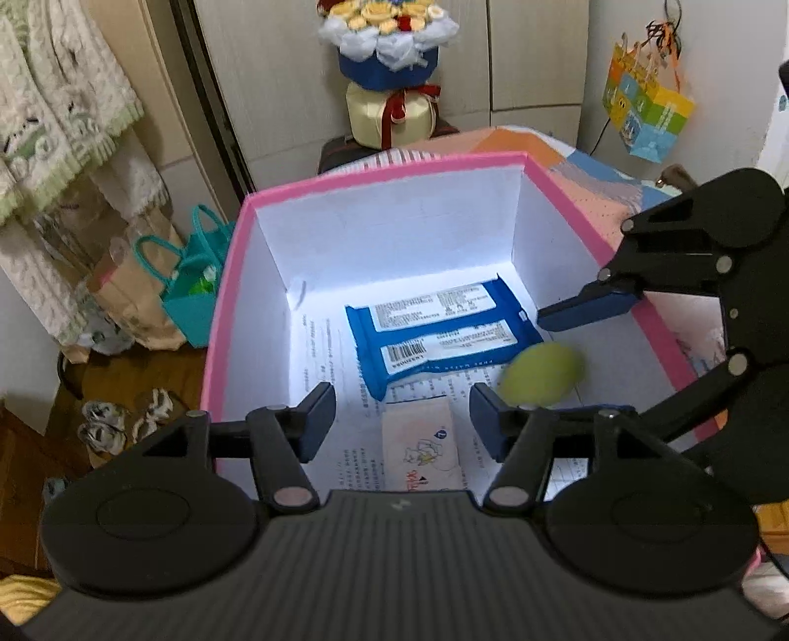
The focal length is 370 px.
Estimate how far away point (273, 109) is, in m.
0.792
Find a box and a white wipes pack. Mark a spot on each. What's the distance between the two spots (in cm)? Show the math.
Box: pixel (217, 316), depth ~ 16.3 cm
White wipes pack: pixel (422, 456), depth ~ 19.6 cm
Gap in the image plane ~ 12.9 cm
Depth gap = 19.6 - 16.3 = 3.3 cm
Distance = sqrt(gap in the image plane**2 + depth gap**2) = sqrt(12.9**2 + 3.3**2) = 13.3 cm
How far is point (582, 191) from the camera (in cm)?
34.7
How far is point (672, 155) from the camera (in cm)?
65.1
